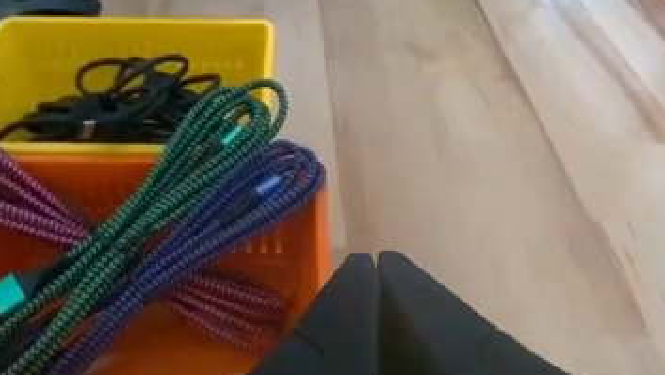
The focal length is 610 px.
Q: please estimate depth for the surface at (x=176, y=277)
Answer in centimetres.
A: ~23.7 cm
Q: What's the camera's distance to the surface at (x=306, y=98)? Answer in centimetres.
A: ~41.4 cm
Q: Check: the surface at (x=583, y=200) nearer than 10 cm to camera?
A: no
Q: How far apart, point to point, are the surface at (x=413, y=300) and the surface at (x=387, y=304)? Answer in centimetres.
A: ~0.4 cm
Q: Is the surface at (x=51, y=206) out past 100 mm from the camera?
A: yes
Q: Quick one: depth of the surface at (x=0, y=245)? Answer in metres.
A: ~0.256 m
